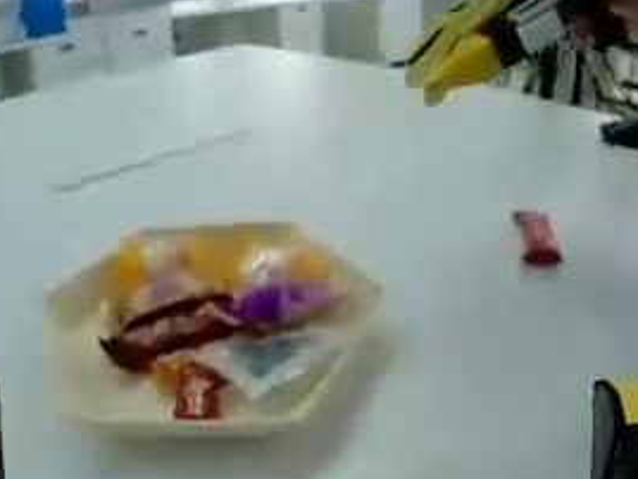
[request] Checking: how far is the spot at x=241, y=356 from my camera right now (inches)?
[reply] Depth: 11.1 inches.
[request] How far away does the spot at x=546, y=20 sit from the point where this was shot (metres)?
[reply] Estimated at 0.283 metres.
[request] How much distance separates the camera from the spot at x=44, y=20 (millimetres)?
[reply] That's 2067 millimetres.
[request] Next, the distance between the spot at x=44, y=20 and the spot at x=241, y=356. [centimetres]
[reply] About 249.7 centimetres, straight-line.
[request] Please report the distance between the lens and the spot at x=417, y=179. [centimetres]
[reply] It's about 53.7 centimetres away.
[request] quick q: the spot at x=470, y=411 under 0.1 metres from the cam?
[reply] no
